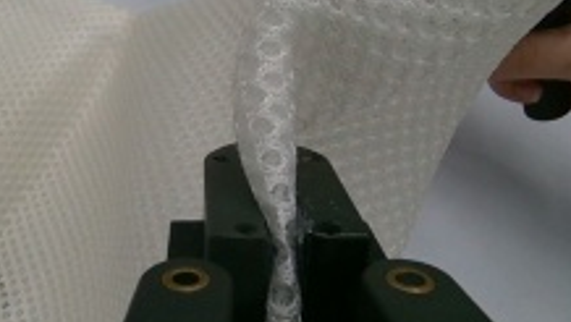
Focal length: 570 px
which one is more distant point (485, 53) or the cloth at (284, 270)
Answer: Point (485, 53).
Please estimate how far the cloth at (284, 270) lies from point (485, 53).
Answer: ~3.3 inches.
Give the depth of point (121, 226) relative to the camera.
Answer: ~7.9 inches.
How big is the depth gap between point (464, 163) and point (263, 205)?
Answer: ~10.6 inches.
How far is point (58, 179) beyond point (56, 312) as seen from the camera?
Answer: ~1.3 inches.
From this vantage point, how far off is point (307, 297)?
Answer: ~3.3 inches.
